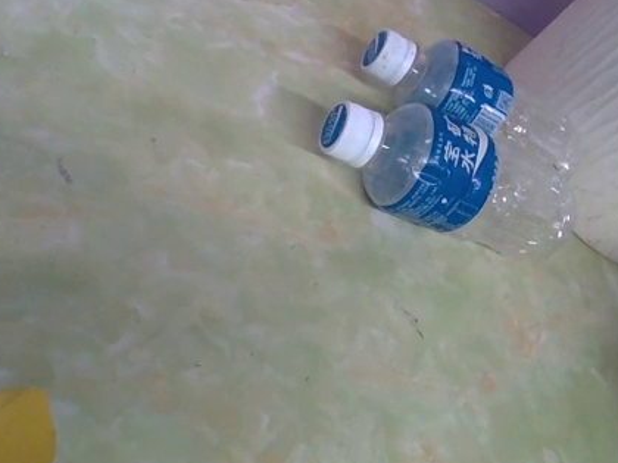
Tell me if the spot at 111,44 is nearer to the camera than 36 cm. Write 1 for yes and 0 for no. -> 1
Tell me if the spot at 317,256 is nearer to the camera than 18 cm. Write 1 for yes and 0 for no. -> 0
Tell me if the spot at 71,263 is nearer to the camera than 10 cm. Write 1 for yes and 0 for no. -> 0
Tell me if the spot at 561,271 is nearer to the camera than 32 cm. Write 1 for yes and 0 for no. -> 0
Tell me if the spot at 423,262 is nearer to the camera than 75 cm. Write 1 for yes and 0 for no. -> 1
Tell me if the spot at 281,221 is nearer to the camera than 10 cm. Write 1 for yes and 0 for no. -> 0
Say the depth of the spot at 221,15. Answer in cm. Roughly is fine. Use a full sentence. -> The image puts the spot at 221,15 at a depth of 34 cm.
